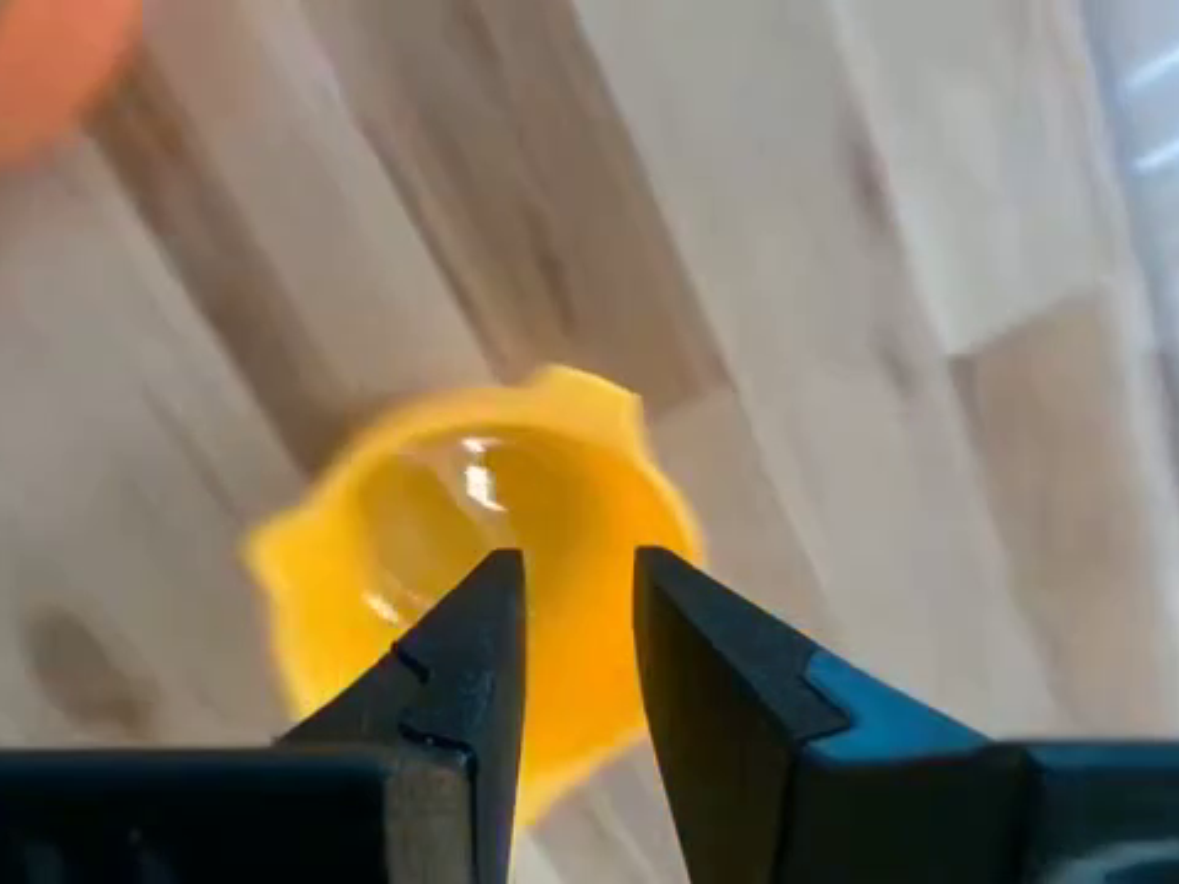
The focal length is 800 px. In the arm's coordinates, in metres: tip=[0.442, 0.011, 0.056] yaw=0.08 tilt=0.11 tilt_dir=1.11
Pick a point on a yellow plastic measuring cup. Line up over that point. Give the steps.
Yellow plastic measuring cup: at (492, 467)
Going straight down, the gripper lands at: (547, 469)
Error right in the image ≈ -0.011 m
Error up in the image ≈ 0.000 m
Image right, in the arm's axes = (cos(yaw), sin(yaw)) = (cos(0.08), sin(0.08)) = (0.997, 0.080)
Image up, in the arm's axes = (-sin(yaw), cos(yaw)) = (-0.080, 0.997)
Move = error right * image right + error up * image up = -0.011 * (0.997, 0.080) + 0.000 * (-0.080, 0.997) = (-0.011, -0.001) m
Goal = tip + move = (0.442, 0.011) + (-0.011, -0.001) = (0.431, 0.010) m
Distance to move = sqrt((-0.011)^2 + (-0.001)^2) = 0.011 m
Lined up before moving (within 0.02 m)? 0.011 < 0.02, so yes
